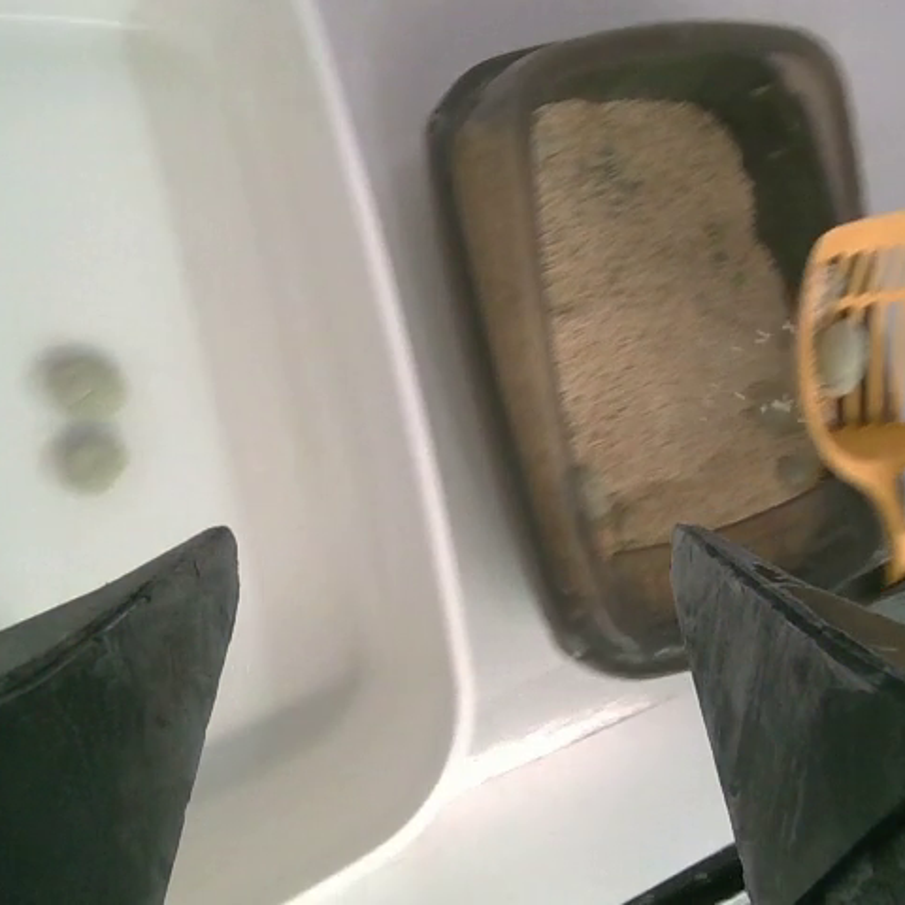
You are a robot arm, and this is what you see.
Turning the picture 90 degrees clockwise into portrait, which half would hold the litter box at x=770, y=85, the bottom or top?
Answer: bottom
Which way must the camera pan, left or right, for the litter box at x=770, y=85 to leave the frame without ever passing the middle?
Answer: left
